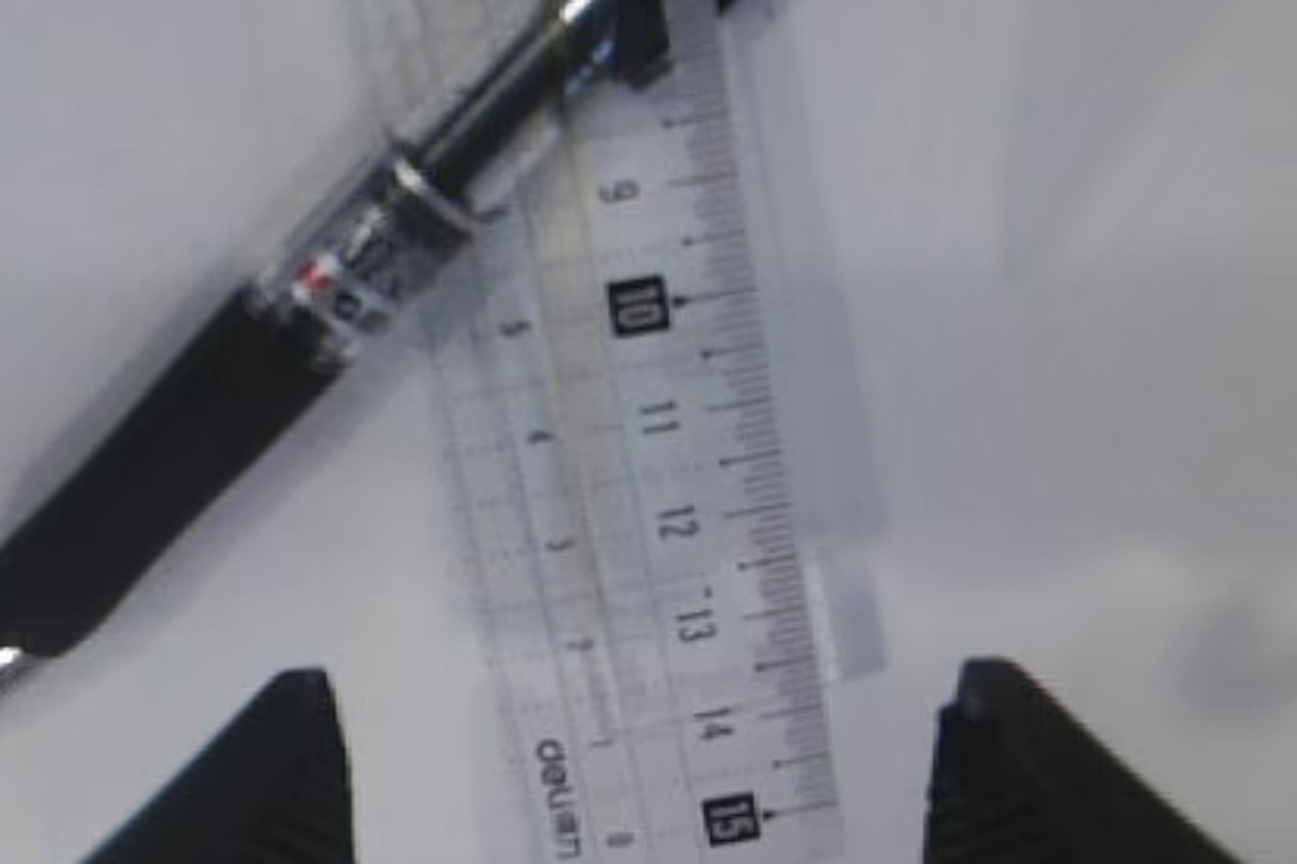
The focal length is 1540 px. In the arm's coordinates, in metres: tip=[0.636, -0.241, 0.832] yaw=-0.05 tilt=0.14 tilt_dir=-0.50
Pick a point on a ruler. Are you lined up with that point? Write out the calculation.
Ruler: at (629, 293)
Spot straight below the gripper: (587, 506)
Gap right in the image ≈ 0.005 m
Gap up in the image ≈ 0.021 m
Image right, in the arm's axes = (cos(yaw), sin(yaw)) = (cos(-0.05), sin(-0.05)) = (0.999, -0.050)
Image up, in the arm's axes = (-sin(yaw), cos(yaw)) = (0.050, 0.999)
Move = gap right * image right + gap up * image up = 0.005 * (0.999, -0.050) + 0.021 * (0.050, 0.999) = (0.006, 0.021) m
Goal = tip + move = (0.636, -0.241) + (0.006, 0.021) = (0.642, -0.220) m
Length of the move = sqrt(0.006^2 + 0.021^2) = 0.022 m
Lined up (within 0.02 m)? 0.022 >= 0.02, so no
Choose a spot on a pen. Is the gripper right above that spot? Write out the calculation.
Pen: at (475, 161)
Spot straight below the gripper: (587, 506)
Gap right in the image ≈ -0.009 m
Gap up in the image ≈ 0.035 m
Image right, in the arm's axes = (cos(yaw), sin(yaw)) = (cos(-0.05), sin(-0.05)) = (0.999, -0.050)
Image up, in the arm's axes = (-sin(yaw), cos(yaw)) = (0.050, 0.999)
Move = gap right * image right + gap up * image up = -0.009 * (0.999, -0.050) + 0.035 * (0.050, 0.999) = (-0.007, 0.035) m
Goal = tip + move = (0.636, -0.241) + (-0.007, 0.035) = (0.629, -0.206) m
Length of the move = sqrt((-0.007)^2 + 0.035^2) = 0.036 m
Lined up (within 0.02 m)? 0.036 >= 0.02, so no
